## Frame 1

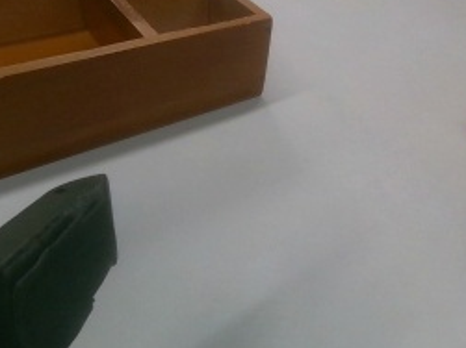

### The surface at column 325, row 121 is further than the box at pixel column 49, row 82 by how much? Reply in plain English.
It's 6.4 cm farther away.

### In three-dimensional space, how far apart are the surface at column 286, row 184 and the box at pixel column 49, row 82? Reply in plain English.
Close to 11.8 cm.

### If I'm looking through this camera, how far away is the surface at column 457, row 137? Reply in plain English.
23.6 cm.

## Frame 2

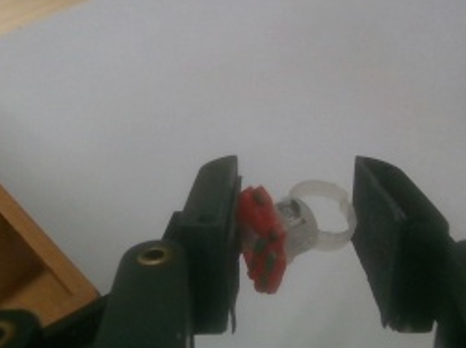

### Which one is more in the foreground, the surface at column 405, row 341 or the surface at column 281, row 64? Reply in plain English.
That's the surface at column 405, row 341.

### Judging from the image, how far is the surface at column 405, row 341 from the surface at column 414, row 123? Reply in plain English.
I'd say 15.2 cm.

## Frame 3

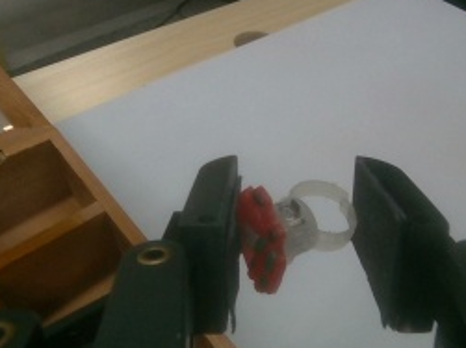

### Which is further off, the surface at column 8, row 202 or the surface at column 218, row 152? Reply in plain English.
Probably the surface at column 218, row 152.

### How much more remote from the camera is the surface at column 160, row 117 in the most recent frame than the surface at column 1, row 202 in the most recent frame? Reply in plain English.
Just about 8.2 cm.

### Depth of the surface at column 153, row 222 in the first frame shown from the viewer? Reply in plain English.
About 18.3 cm.

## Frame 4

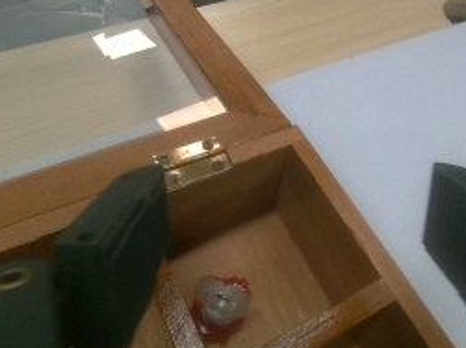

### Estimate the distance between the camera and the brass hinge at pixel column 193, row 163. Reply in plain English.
Roughly 14.3 cm from the viewpoint.

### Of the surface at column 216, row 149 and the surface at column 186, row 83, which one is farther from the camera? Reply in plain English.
The surface at column 186, row 83, it's more distant.

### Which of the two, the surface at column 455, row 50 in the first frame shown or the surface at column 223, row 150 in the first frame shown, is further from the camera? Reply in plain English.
My answer is the surface at column 455, row 50 in the first frame shown.

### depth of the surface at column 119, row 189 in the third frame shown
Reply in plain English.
The depth is 27.1 cm.

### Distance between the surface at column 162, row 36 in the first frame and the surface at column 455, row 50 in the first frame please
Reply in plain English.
It comes to 24.4 cm.

